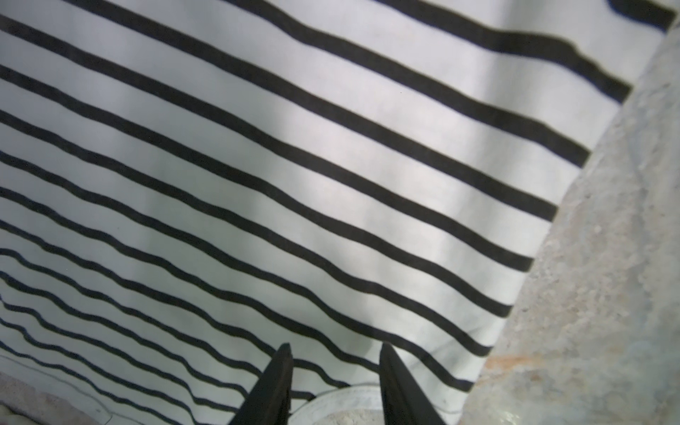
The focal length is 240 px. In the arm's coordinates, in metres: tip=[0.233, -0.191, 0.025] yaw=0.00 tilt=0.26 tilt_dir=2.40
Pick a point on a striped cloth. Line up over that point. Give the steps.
Striped cloth: at (301, 173)
Spot straight below the gripper: (341, 318)
Error right in the picture ≈ -0.017 m
Error up in the picture ≈ 0.064 m
Picture right, in the arm's axes = (cos(yaw), sin(yaw)) = (cos(0.00), sin(0.00)) = (1.000, 0.000)
Picture up, in the arm's axes = (-sin(yaw), cos(yaw)) = (0.000, 1.000)
Move = error right × picture right + error up × picture up = -0.017 × (1.000, 0.000) + 0.064 × (0.000, 1.000) = (-0.017, 0.064) m
Target = tip + move = (0.233, -0.191) + (-0.017, 0.064) = (0.216, -0.127) m
Distance to move = √((-0.017)² + 0.064²) = 0.066 m
Lined up already (within 0.02 m)? 0.066 ≥ 0.02, so no
